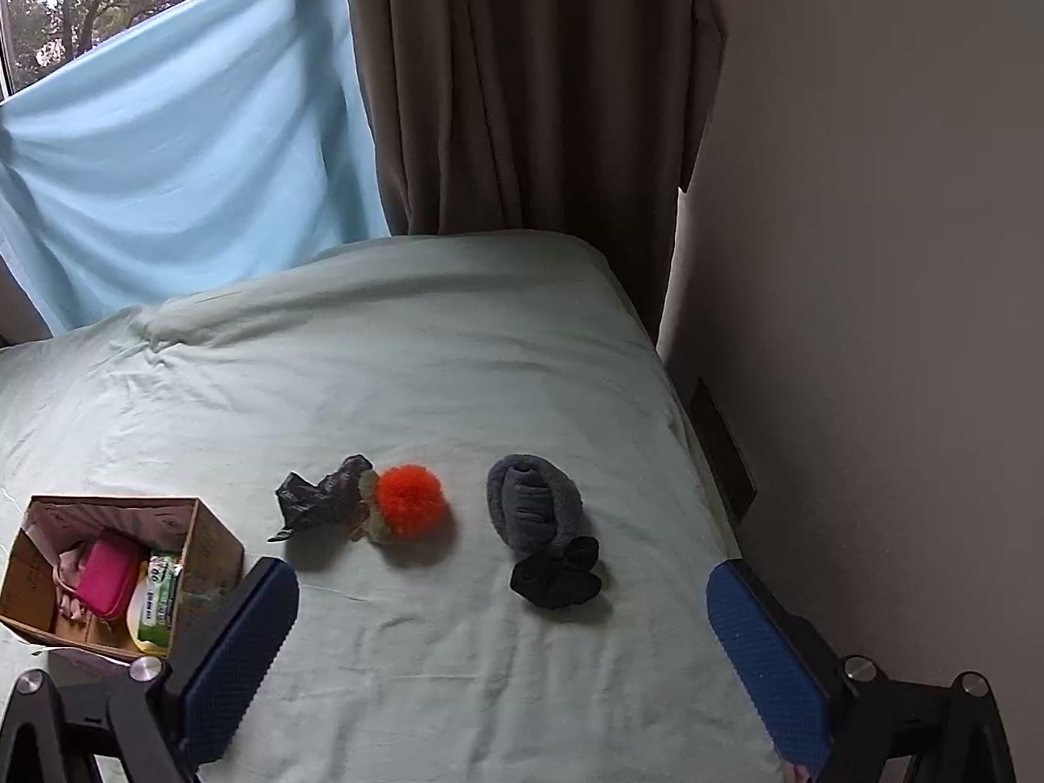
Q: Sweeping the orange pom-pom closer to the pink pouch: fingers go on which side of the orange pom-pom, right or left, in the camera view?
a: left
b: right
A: b
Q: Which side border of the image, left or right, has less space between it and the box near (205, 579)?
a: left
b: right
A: a
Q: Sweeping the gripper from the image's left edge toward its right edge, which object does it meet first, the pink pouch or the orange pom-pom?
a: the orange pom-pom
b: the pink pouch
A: b
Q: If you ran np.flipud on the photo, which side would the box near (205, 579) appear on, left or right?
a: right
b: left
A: b
